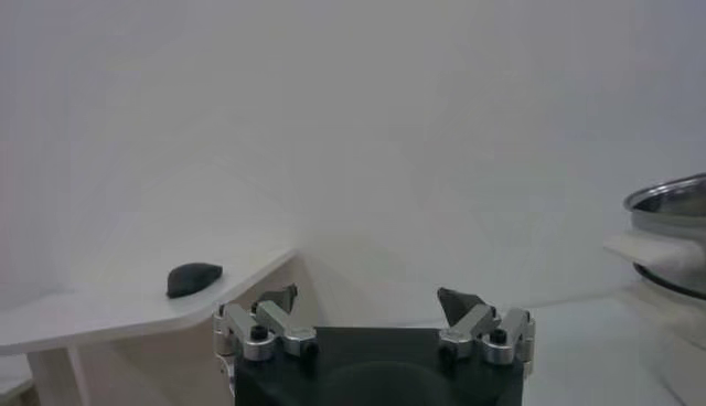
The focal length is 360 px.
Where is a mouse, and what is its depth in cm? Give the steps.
Pixel: (192, 277)
Endpoints: (168, 283), (222, 272)
Apparent size = sqrt((222 - 168)^2 + (283 - 272)^2) = 55 px
Physical size: about 8.2 cm
Depth = focal length * physical size / apparent size = 360 * 8.2 / 55 = 53.7 cm
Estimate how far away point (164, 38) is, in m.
0.717
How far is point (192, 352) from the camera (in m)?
0.855
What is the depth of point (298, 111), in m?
0.703
